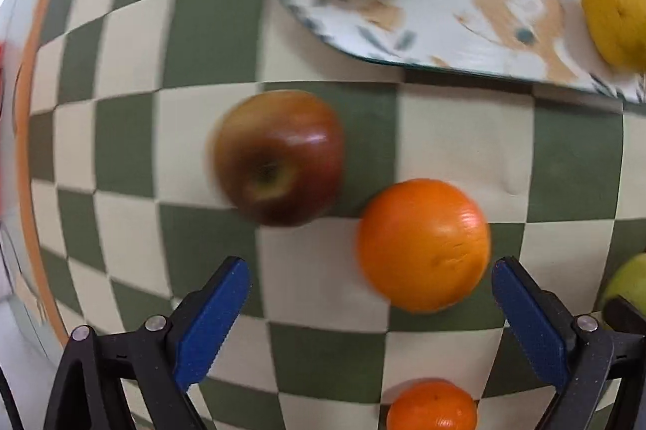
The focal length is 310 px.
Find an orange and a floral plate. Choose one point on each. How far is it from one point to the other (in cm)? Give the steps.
Orange: at (423, 237), depth ≈ 12.2 cm
Floral plate: at (495, 8), depth ≈ 14.7 cm
Gap in the image plane ≈ 13.1 cm
Depth gap = 14.7 - 12.2 = 2.5 cm
Distance = √(gap in the image plane² + depth gap²) = √(13.1² + 2.5²) = 13.3 cm
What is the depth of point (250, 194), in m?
0.115
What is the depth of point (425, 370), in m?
0.180
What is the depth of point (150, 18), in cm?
16.2
